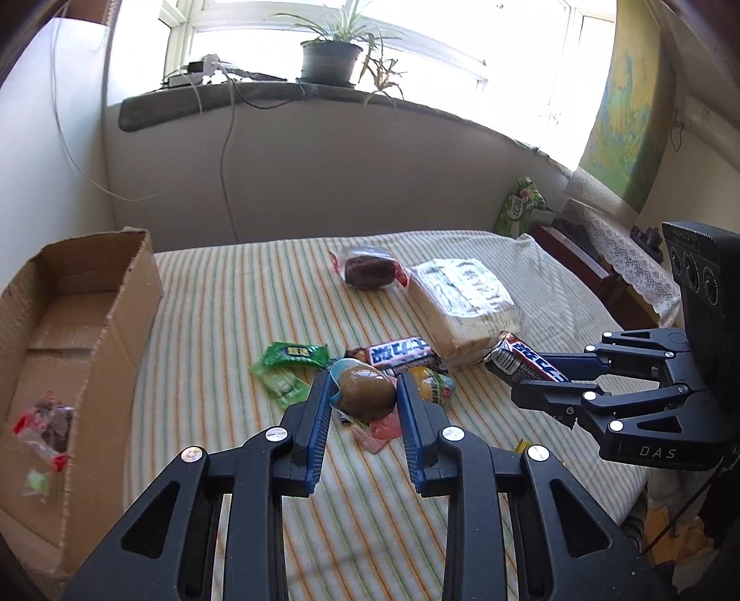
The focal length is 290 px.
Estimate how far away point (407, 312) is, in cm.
26.2
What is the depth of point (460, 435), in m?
0.076
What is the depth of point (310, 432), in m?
0.079
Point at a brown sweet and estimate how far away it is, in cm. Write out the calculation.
Pixel: (366, 391)
Edge pixels: (353, 418), (377, 370)
Size in the image = √((377 - 353)² + (418 - 370)²) = 54 px
Real size ≈ 2.3 cm
Depth = focal length · real size / size in the image = 290 · 2.3 / 54 = 12.4 cm
